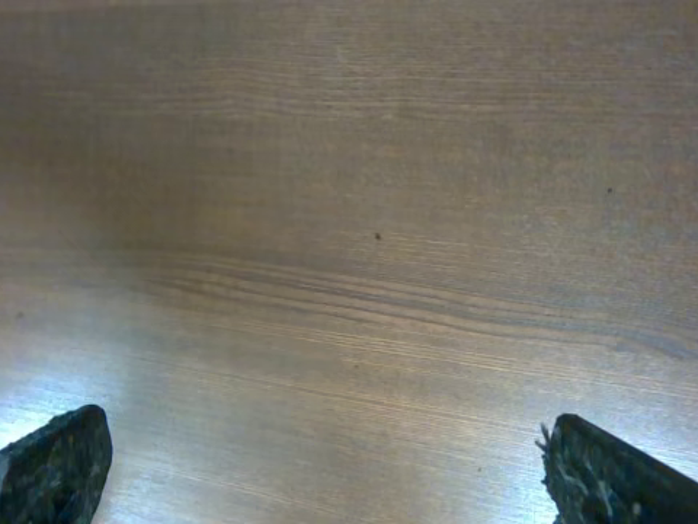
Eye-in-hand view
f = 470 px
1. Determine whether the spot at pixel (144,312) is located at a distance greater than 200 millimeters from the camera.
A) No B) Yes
B)
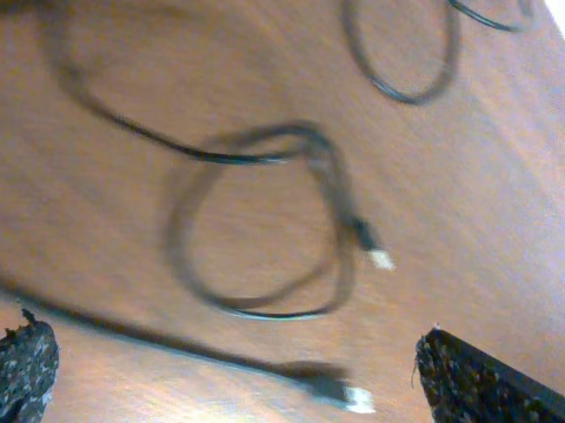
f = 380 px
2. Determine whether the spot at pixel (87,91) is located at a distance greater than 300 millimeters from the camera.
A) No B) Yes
A)
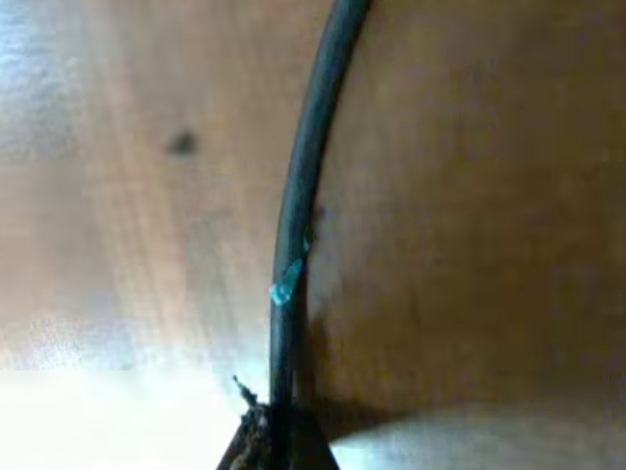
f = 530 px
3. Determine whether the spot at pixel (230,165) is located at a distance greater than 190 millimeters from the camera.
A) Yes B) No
B)
